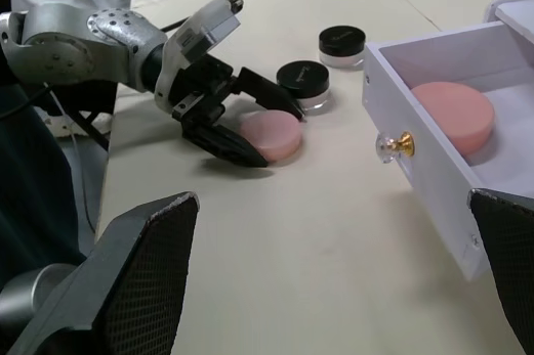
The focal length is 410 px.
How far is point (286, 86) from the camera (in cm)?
38.3
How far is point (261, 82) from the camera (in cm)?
37.4
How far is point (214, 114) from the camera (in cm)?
33.4
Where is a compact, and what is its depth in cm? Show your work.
Pixel: (304, 78)
Edges: (280, 84), (328, 84)
Apparent span = 328 − 280 = 48 px
Physical span ≈ 4.6 cm
Depth = focal length × physical span ÷ apparent span = 410 × 4.6 ÷ 48 = 39.3 cm
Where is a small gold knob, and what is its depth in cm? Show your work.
Pixel: (388, 147)
Edges: (376, 148), (414, 146)
Apparent span = √((414 − 376)² + (148 − 146)²) = 38 px
Physical span ≈ 1.9 cm
Depth = focal length × physical span ÷ apparent span = 410 × 1.9 ÷ 38 = 20.5 cm
